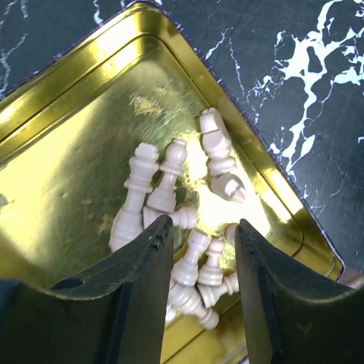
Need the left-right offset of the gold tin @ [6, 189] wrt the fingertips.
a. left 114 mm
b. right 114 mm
a
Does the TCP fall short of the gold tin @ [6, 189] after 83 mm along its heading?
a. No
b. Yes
a
